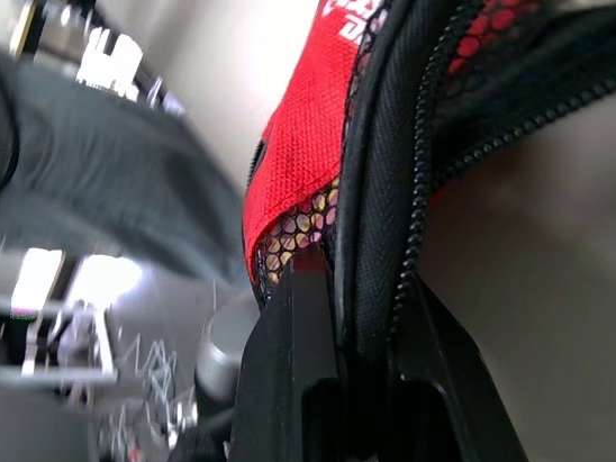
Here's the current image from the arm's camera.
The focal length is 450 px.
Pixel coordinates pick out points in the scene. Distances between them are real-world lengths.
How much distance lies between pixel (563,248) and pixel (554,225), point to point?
0.6 cm

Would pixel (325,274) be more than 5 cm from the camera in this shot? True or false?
true

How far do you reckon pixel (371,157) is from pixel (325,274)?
2.4 cm

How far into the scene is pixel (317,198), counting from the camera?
9.3 cm

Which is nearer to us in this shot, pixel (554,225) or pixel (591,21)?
pixel (591,21)

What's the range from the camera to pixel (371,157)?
6.3 cm

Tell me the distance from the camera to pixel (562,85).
7.1 cm

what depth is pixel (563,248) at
9.9 cm

